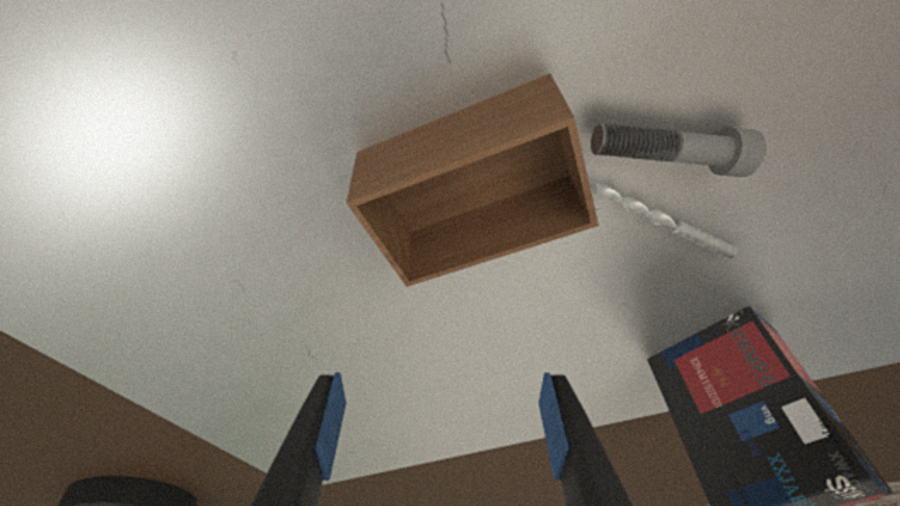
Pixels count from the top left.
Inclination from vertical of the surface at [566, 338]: 90°
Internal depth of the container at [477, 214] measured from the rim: 2.6 centimeters
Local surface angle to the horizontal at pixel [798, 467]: 90°
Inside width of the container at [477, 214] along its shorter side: 3.5 centimeters
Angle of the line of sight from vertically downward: 43°
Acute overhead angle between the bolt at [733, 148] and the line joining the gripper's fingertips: 6°
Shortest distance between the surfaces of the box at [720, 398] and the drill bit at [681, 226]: 4.6 centimeters
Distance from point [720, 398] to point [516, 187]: 14.4 centimeters
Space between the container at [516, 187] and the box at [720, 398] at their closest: 12.6 centimeters
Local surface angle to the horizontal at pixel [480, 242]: 90°
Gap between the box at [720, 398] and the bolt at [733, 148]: 9.4 centimeters
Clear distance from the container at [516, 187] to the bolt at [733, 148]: 0.6 centimeters
